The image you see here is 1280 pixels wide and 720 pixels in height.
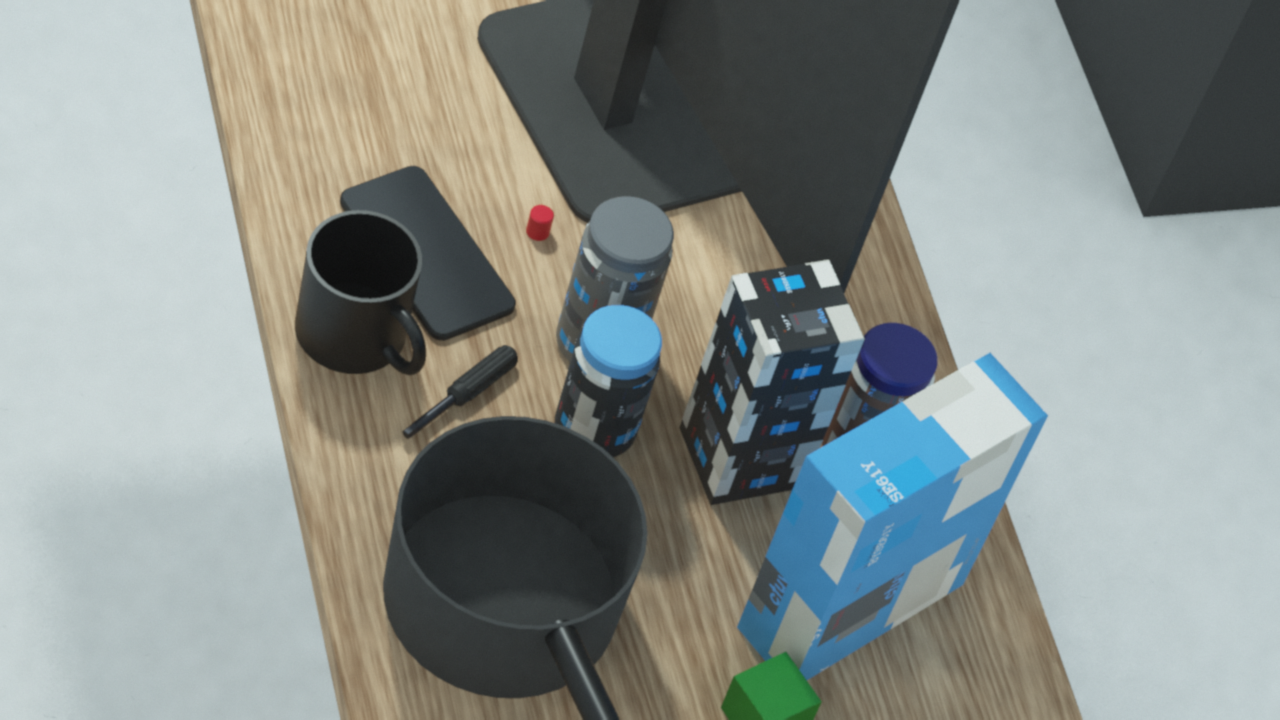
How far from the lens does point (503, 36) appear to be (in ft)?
8.166

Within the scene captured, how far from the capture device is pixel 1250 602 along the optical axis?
133.97 inches

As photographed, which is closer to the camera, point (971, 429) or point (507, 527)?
point (971, 429)

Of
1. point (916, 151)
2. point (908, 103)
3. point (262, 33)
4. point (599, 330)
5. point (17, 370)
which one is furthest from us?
point (916, 151)

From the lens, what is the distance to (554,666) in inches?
83.69

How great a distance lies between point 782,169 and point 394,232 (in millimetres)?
281

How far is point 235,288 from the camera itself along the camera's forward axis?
11.142 feet

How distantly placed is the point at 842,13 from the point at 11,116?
1.590 meters

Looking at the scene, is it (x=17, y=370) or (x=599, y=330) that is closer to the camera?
(x=599, y=330)

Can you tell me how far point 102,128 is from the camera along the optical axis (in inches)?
137.41

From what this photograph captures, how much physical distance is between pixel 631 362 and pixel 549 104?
0.337 m

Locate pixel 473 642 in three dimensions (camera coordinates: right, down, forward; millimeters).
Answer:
(-110, 187, 2095)

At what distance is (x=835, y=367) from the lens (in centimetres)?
217.1

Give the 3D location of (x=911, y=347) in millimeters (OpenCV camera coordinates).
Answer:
(192, -9, 2243)

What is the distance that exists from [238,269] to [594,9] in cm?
109.1

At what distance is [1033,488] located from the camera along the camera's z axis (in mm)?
3438

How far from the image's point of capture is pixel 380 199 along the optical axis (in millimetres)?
2372
